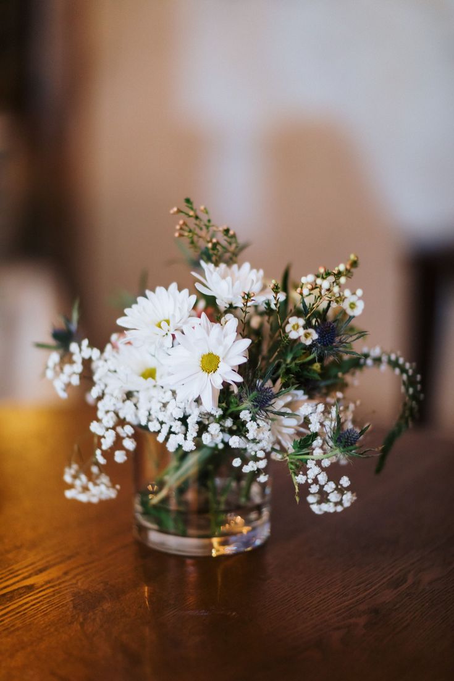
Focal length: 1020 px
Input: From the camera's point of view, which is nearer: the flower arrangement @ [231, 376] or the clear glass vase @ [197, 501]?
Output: The flower arrangement
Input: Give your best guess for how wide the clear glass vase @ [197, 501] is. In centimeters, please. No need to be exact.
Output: Around 10 centimeters
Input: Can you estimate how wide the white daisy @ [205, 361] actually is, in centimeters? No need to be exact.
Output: Around 6 centimeters
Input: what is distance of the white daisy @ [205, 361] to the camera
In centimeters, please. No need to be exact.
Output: Around 59 centimeters
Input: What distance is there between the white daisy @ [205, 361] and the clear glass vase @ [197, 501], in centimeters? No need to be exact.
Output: Around 13 centimeters
